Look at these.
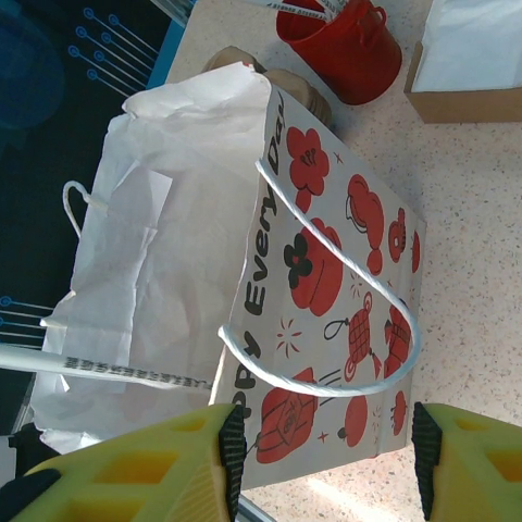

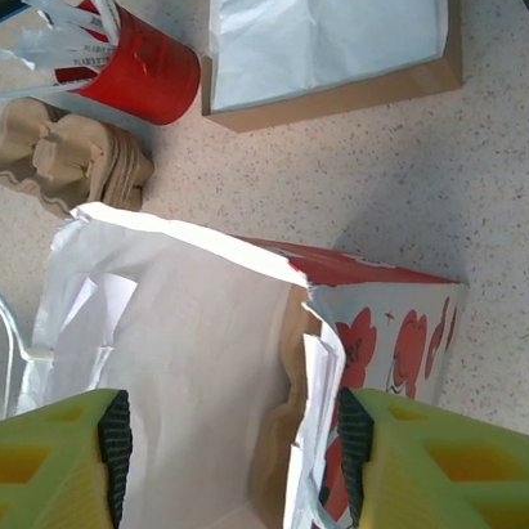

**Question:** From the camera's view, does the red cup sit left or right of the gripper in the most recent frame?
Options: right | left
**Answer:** left

